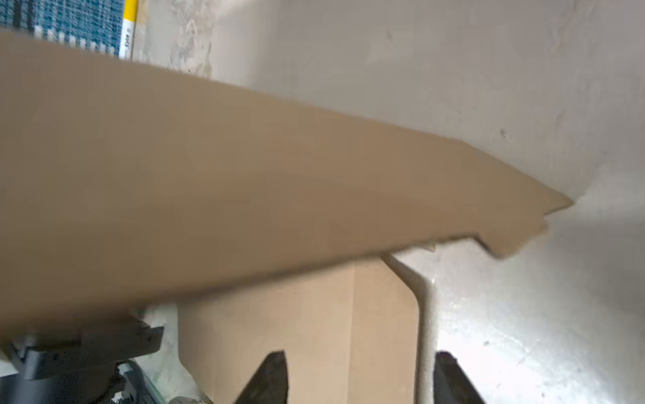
### Say whether the point at x=249, y=349 is located less than 200mm from the camera that shot this. Return a boolean.
false

### Figure out the depth difference between the point at x=41, y=363 and the closer point at x=585, y=372
Tell me briefly.
Roughly 100mm.

### distance camera the point at x=330, y=4
Answer in a sentence.
Its depth is about 211mm.

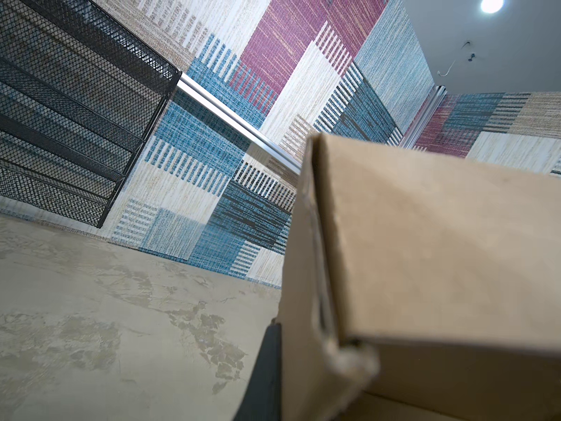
### Say whether the point at x=403, y=99 is located less than 2000mm from the camera that shot this. Return a boolean.
true

### Figure out the depth difference between the point at x=285, y=137 and the closer point at x=521, y=196
Tell me briefly.
Roughly 606mm.

### distance camera the point at x=57, y=224
Answer in a sentence.
Its depth is about 491mm.

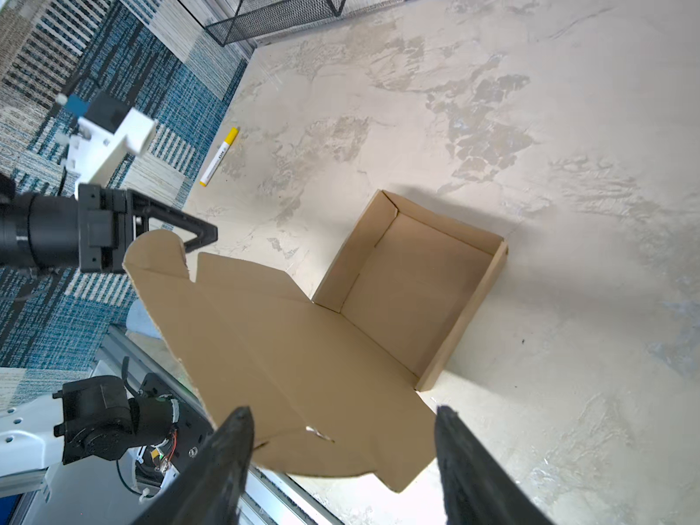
### Say whether the point at x=533, y=397 is located less than 100mm from the camera that shot this. Return a boolean.
false

### distance camera the point at x=236, y=35
Answer in a sentence.
Its depth is about 619mm.

